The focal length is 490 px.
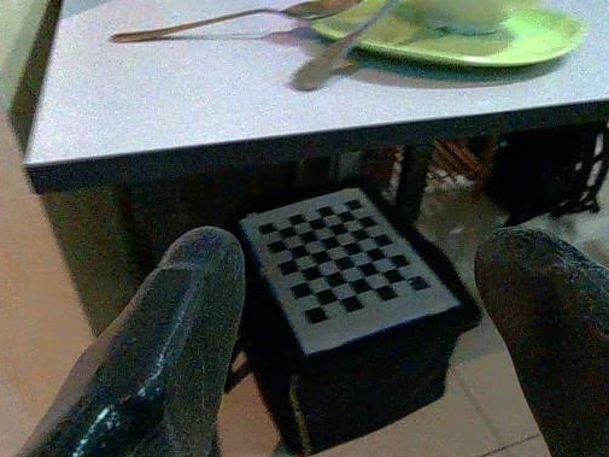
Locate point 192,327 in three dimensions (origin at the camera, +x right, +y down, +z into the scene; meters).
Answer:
(-0.016, 0.014, 0.071)

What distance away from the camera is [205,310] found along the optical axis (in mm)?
76

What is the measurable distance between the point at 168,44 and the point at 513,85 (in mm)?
271

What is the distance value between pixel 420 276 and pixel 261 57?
0.559m

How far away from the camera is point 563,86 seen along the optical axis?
32.8 cm

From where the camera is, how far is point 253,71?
34.6cm

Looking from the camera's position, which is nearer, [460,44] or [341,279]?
[460,44]

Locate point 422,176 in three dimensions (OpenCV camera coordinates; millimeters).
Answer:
(235, -104, 952)

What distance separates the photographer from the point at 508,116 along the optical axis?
30.5 cm

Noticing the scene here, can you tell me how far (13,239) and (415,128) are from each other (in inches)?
15.46

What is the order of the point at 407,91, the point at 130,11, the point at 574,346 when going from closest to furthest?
the point at 574,346 < the point at 407,91 < the point at 130,11

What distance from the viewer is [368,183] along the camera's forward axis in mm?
1029

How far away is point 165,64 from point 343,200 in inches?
25.78

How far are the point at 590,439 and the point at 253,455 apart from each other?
915mm

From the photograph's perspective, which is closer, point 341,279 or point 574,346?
point 574,346

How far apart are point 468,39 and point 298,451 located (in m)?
0.771

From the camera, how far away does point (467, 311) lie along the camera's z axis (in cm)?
84.7

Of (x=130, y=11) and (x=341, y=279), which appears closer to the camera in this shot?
(x=130, y=11)

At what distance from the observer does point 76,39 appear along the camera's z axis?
0.396 m

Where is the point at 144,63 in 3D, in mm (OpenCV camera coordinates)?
(-119, -123, 360)

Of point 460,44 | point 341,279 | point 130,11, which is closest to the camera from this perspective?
point 460,44

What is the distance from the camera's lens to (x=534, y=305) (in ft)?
0.267

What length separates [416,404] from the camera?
94.1 centimetres
